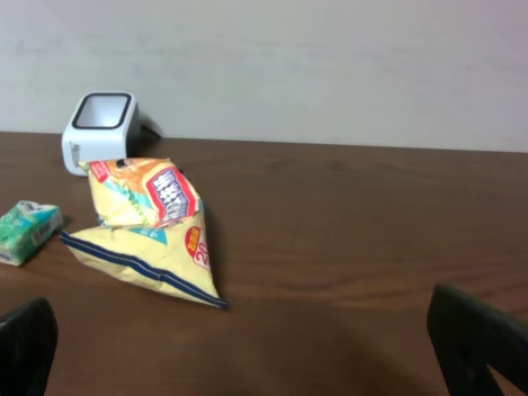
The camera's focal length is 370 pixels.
Question: How much lateral travel brings the tool tip in line with the chip bag @ (145, 248)?
a. right by 2.7 inches
b. left by 2.7 inches
Answer: b

Question: How far away along the pointing direction is the chip bag @ (145, 248) from the gripper fingertips?
a. 6.4 inches
b. 3.0 inches
Answer: a

